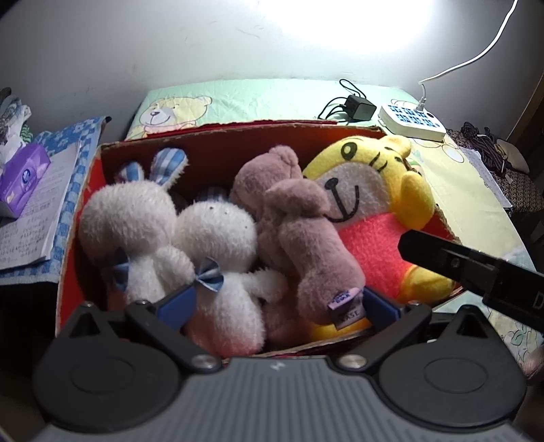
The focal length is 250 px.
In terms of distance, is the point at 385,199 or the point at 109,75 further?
the point at 109,75

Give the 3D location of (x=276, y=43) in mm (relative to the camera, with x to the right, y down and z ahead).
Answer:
(-10, -446, 503)

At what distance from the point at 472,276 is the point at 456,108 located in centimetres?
104.0

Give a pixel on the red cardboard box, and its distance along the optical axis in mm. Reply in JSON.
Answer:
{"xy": [217, 149], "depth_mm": 224}

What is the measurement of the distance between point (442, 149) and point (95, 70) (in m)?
0.874

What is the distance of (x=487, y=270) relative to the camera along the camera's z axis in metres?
0.084

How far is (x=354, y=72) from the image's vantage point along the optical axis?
60.8 cm

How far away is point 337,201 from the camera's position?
0.636ft

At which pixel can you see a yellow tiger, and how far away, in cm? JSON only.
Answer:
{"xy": [377, 190], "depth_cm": 18.2}

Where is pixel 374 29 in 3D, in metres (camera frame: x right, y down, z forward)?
(0.253, -0.528, 0.492)

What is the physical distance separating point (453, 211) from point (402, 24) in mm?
548

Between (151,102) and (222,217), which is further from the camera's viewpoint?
(151,102)

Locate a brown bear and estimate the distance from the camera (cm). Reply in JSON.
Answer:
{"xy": [299, 217], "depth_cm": 16.2}

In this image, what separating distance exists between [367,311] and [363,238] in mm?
71

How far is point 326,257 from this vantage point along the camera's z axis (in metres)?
0.147

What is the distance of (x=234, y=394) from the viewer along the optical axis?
48 millimetres

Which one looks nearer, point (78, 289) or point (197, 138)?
point (78, 289)

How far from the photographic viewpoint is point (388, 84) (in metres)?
0.650

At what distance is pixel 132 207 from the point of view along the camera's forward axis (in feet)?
0.446

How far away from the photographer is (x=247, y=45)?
1.616 ft
